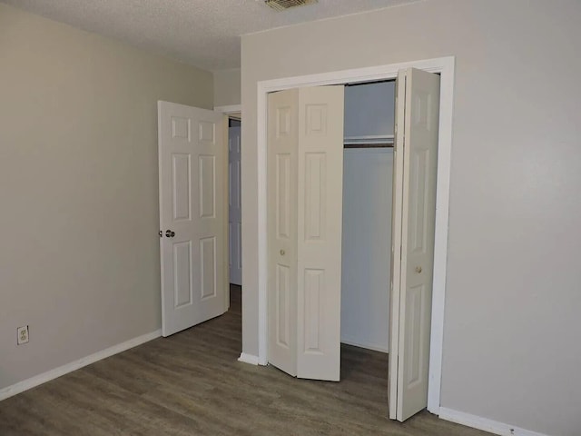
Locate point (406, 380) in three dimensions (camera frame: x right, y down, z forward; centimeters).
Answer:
(68, 95, 253)

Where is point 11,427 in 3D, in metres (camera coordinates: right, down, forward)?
(-1.60, 1.20, 2.48)

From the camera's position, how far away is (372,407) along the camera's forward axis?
2.73m

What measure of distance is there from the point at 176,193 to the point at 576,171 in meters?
2.96

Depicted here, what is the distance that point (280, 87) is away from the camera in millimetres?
3086

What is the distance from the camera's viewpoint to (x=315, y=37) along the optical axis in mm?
2926

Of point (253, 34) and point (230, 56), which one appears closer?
point (253, 34)

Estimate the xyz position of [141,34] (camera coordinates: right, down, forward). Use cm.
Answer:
(-110, -136, 320)

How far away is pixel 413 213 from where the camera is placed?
2.46 meters

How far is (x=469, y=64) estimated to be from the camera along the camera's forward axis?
2.45 metres

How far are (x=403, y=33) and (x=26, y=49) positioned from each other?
94.8 inches

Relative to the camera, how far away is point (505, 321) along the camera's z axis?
2441 millimetres

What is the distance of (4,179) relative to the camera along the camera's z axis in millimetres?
2730

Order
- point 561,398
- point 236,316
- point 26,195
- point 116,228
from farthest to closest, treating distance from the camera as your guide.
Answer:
point 236,316, point 116,228, point 26,195, point 561,398

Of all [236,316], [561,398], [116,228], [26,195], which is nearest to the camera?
[561,398]

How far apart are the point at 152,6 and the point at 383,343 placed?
300cm

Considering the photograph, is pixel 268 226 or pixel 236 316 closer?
pixel 268 226

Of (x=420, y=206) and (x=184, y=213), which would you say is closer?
(x=420, y=206)

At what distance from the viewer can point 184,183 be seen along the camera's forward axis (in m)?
3.92

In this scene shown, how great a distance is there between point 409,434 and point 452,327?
657 millimetres

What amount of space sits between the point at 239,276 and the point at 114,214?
8.16 feet

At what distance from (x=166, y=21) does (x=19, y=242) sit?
175 centimetres

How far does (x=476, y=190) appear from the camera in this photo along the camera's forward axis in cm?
248
